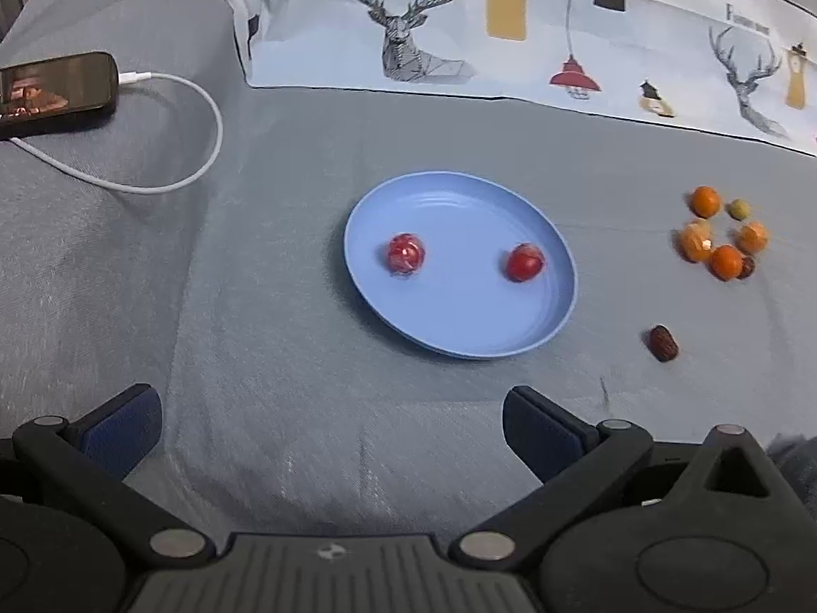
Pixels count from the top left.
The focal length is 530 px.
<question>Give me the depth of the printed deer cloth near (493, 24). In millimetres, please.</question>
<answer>About 647 millimetres from the camera.</answer>
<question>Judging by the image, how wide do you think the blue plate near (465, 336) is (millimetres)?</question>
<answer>Something like 196 millimetres.</answer>
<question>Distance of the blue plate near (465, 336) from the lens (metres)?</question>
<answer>The blue plate near (465, 336) sits about 0.385 metres away.</answer>
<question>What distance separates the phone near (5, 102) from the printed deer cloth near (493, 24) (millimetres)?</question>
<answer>It's about 608 millimetres.</answer>
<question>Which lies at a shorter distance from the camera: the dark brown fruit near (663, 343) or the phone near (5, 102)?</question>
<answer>The phone is nearer.</answer>
